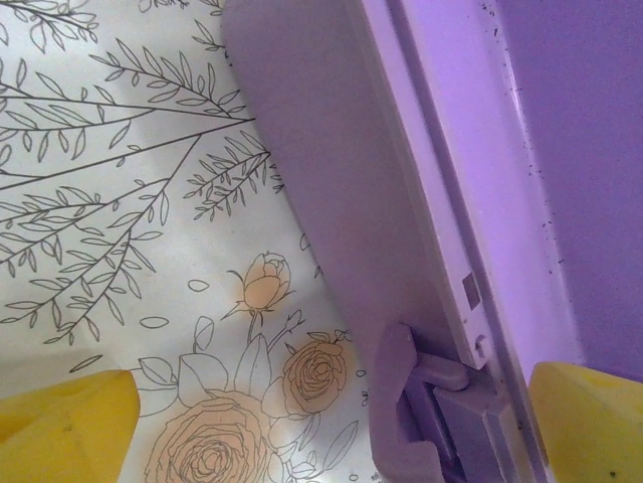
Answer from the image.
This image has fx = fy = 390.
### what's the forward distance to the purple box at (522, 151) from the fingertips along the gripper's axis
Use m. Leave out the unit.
0.130

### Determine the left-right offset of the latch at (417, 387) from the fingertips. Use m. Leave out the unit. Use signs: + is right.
0.020

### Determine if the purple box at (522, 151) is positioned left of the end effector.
No.

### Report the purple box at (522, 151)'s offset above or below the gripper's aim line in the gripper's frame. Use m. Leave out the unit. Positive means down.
-0.027

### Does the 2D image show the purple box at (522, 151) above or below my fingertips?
Above.

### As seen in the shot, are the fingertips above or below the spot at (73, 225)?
Below.

